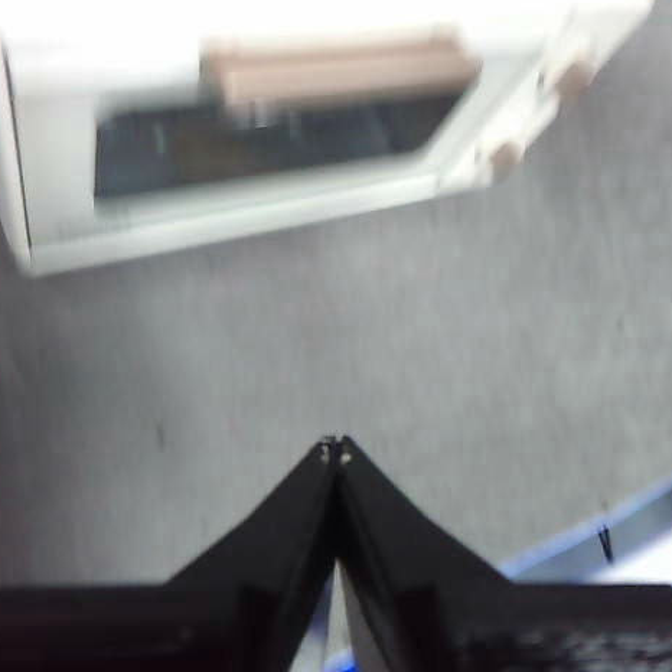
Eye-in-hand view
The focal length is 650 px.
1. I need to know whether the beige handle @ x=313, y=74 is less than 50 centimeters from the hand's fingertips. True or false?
true
